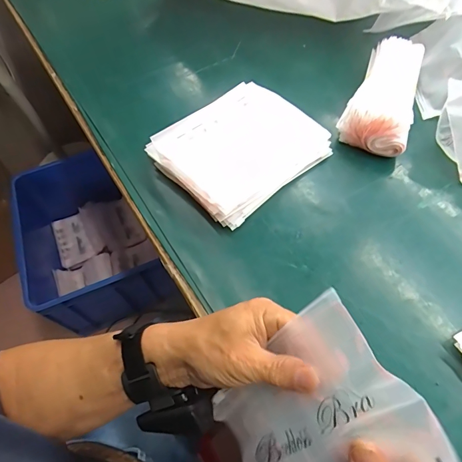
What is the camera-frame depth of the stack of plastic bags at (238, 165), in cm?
49.8
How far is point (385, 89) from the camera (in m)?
0.497
